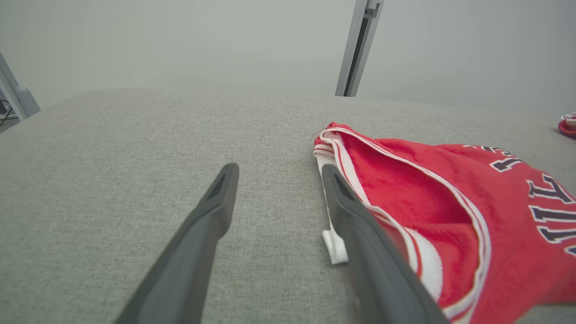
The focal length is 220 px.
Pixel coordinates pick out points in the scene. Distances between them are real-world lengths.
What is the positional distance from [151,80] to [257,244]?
0.693 m

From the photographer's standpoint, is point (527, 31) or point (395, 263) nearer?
point (395, 263)

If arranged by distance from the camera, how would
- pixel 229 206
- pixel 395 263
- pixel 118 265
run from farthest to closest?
pixel 118 265, pixel 229 206, pixel 395 263

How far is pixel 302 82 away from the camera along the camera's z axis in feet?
2.215

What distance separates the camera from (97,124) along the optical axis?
26.7 cm

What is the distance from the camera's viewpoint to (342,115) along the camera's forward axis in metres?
0.315

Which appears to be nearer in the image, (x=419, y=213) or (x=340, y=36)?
(x=419, y=213)

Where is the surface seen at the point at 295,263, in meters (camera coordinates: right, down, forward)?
(0.005, 0.072, 0.145)

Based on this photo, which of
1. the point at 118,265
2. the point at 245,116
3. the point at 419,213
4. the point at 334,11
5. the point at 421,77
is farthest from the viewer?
the point at 421,77

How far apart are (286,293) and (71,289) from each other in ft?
0.425

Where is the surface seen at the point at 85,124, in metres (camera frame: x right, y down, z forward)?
(-0.253, -0.037, 0.267)

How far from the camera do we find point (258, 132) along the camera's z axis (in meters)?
0.266

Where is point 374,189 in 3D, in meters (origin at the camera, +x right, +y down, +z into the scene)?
(0.070, 0.028, 0.178)

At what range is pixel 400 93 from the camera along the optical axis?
0.713 meters

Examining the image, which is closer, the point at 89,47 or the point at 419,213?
the point at 419,213

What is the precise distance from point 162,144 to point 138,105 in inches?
5.27

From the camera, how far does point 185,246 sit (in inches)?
2.48

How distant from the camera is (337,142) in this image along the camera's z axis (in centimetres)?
21.2

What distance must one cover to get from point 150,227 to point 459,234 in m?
0.213

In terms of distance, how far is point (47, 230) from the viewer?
150mm

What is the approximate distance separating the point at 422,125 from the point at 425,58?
1.554ft

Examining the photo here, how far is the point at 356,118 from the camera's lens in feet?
1.017

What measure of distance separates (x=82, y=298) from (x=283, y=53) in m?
0.634
